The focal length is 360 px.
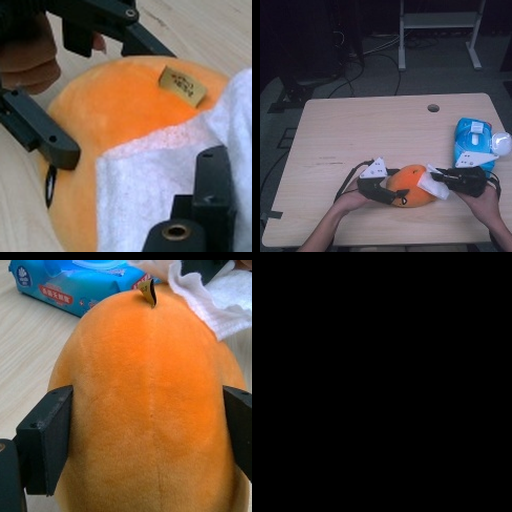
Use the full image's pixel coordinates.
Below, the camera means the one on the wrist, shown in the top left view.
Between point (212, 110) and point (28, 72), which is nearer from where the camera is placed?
point (212, 110)

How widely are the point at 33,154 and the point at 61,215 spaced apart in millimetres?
143

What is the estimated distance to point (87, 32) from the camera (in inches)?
8.75

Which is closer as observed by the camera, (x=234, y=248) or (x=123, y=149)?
(x=234, y=248)

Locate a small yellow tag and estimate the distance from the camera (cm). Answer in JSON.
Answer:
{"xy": [182, 82], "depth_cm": 13.5}

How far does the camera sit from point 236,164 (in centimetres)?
9.1

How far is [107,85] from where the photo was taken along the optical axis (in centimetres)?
15.0

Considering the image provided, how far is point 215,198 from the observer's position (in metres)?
0.073

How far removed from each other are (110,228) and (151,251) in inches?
1.50

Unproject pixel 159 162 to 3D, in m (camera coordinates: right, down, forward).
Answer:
(0.010, 0.011, 0.109)

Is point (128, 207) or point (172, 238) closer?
point (172, 238)

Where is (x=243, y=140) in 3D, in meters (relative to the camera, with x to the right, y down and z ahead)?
(0.033, 0.004, 0.096)

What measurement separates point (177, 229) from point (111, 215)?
36 millimetres

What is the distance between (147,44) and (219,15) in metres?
0.234

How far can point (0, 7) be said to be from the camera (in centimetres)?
19.9

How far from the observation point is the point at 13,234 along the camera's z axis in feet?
0.802

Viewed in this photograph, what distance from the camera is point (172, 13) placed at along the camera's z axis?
414mm

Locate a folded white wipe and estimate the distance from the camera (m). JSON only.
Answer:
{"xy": [146, 190], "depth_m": 0.102}

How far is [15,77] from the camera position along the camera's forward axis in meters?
0.241
